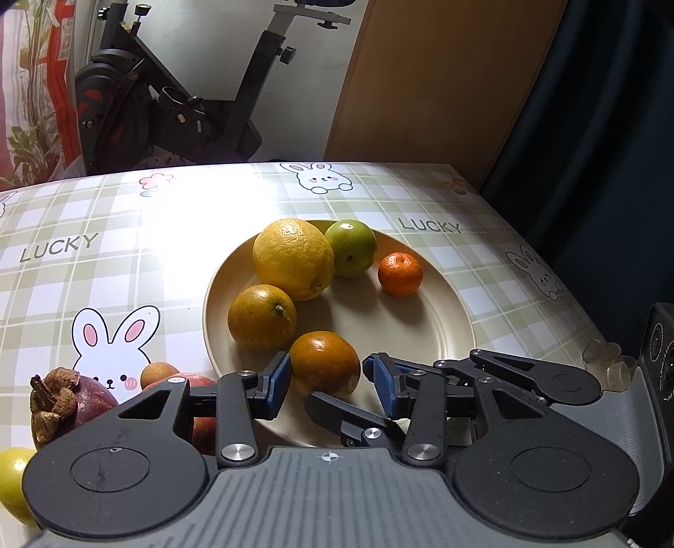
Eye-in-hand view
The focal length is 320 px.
Query: A horizontal line sweeps up the photo from the bottom edge. Which of the green fruit @ (x=351, y=247) or the mangosteen does it touch first?
Result: the mangosteen
Query: As a diptych made by cutting this image in two, which panel shows the mangosteen, right or left?
Result: left
Query: In a depth map coloured red for near and blue for far, would the green fruit @ (x=351, y=247) be bluer than the mangosteen?
Result: yes
Query: If the camera pans right, will the beige plate @ (x=447, y=337) drift toward the middle of the frame?
Result: yes
Query: If the arm is centered on the mangosteen and needs to be centered on the dark orange @ (x=323, y=361), does it move left or right in the camera view?
Result: right
